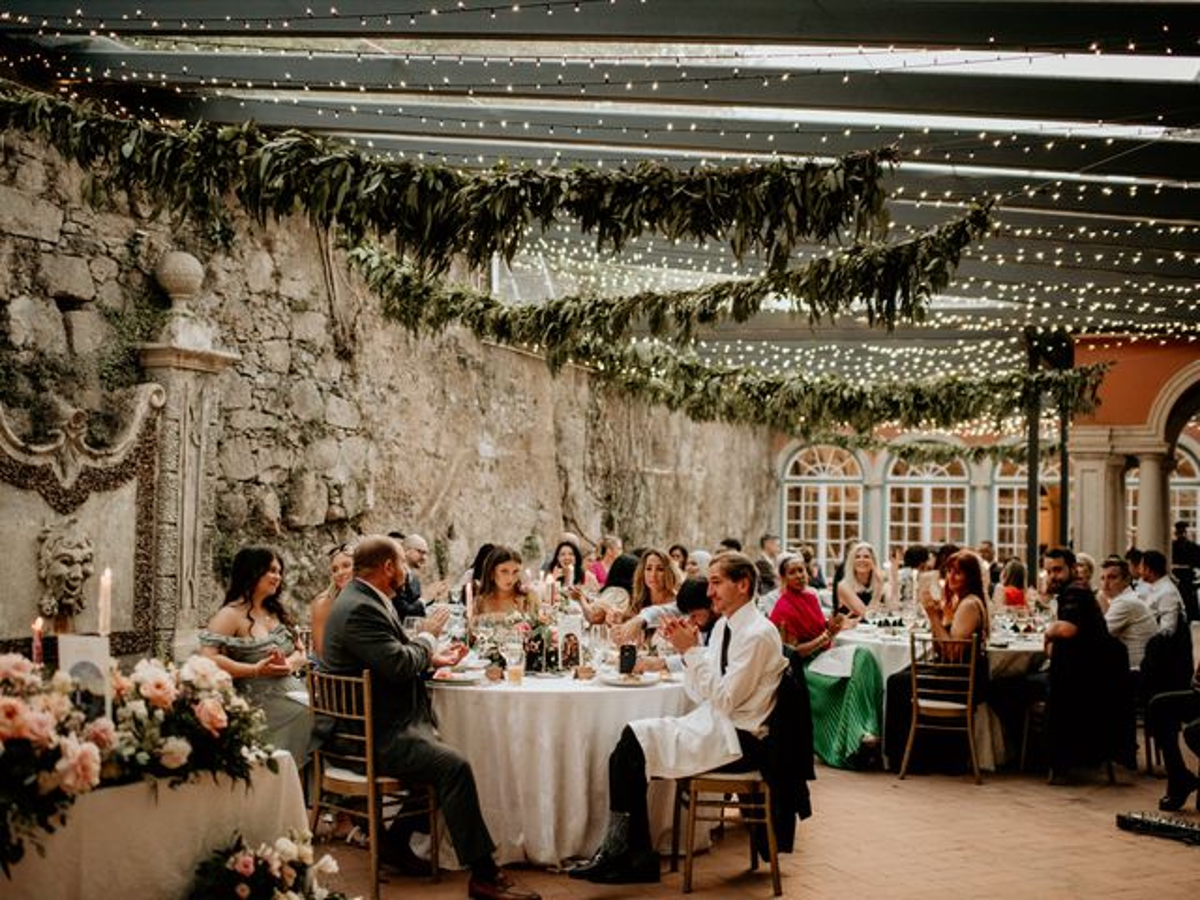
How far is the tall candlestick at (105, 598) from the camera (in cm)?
280.3
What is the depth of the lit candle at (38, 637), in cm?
285.4
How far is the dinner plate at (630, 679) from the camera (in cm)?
509.0
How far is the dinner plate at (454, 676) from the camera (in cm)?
503.9
